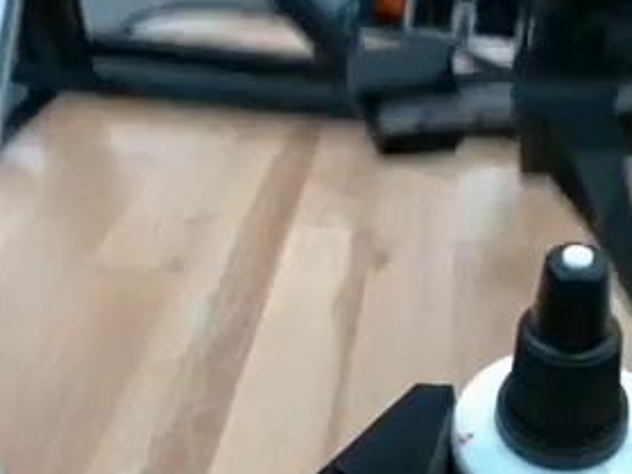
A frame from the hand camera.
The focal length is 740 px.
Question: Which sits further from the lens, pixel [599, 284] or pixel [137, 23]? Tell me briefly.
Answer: Pixel [137, 23] is farther.

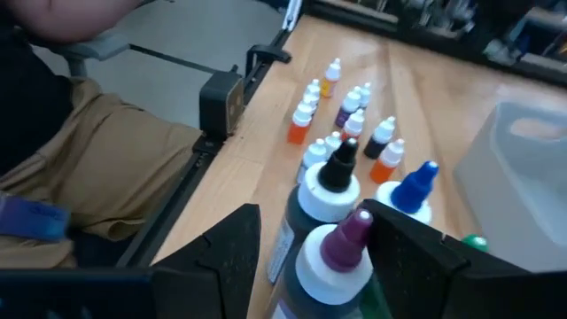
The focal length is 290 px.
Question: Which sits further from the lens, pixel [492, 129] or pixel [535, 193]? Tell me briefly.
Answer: Pixel [535, 193] is farther.

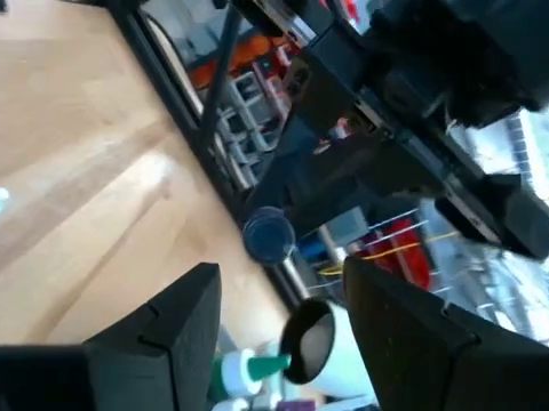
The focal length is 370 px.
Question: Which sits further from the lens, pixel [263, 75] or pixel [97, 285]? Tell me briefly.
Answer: Pixel [263, 75] is farther.

